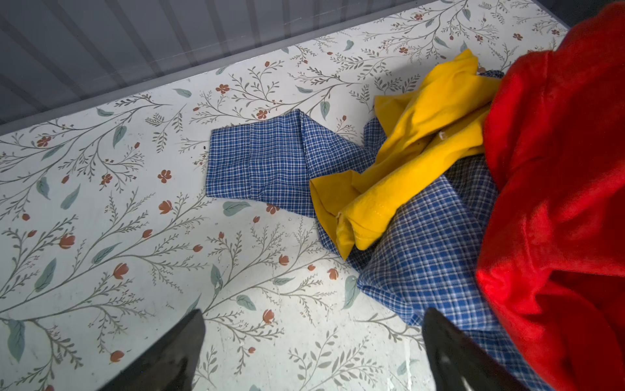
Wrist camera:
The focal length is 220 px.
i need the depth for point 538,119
roughly 13.8 centimeters
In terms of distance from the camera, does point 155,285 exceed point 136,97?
no
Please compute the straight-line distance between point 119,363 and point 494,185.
roughly 35.1 centimeters
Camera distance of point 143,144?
roughly 29.0 centimeters
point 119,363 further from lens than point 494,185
yes
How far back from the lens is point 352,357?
roughly 21.1 centimeters
